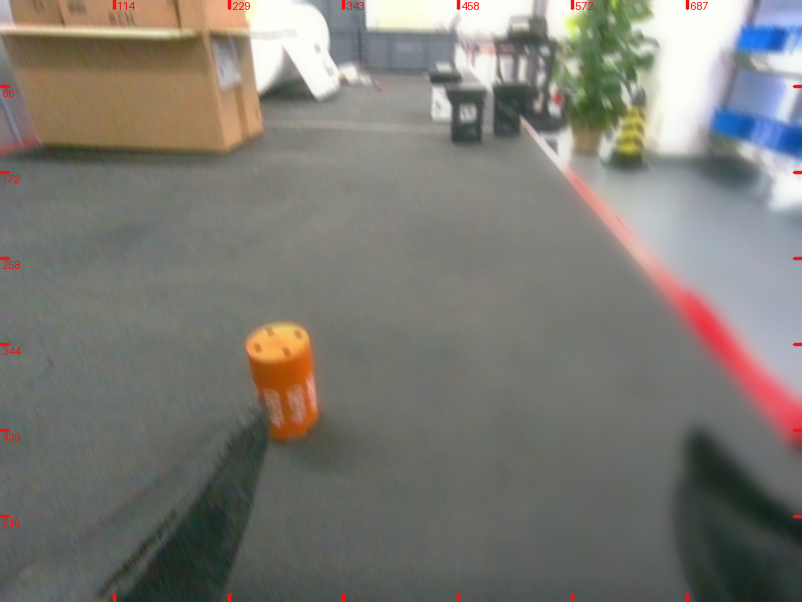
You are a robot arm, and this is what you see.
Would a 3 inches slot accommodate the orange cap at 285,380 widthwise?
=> Yes
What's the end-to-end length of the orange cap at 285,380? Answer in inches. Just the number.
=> 3.5
